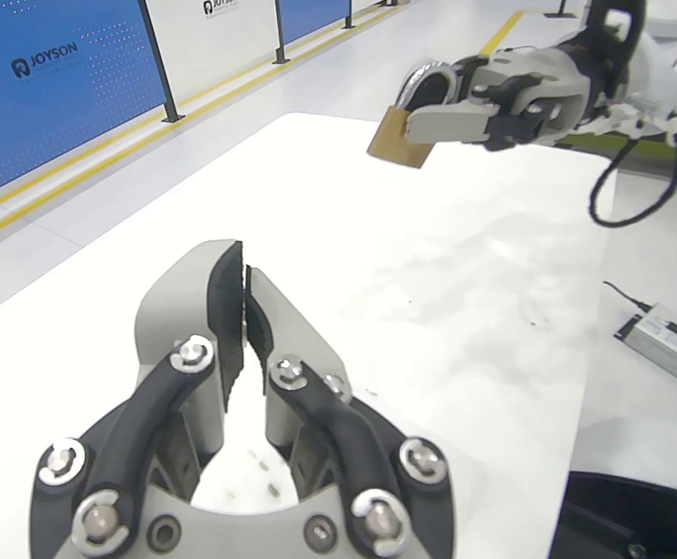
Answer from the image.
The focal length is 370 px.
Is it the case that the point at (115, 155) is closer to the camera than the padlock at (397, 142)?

no

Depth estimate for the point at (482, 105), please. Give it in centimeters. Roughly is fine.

It's 25 centimeters away.

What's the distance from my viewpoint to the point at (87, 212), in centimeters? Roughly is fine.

The camera is 159 centimeters from the point at (87, 212).

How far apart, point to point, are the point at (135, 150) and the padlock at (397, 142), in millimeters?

That's roughly 2304 millimeters.

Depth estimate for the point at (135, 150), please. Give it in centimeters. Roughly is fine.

205 centimeters, roughly.

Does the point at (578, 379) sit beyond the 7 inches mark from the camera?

yes

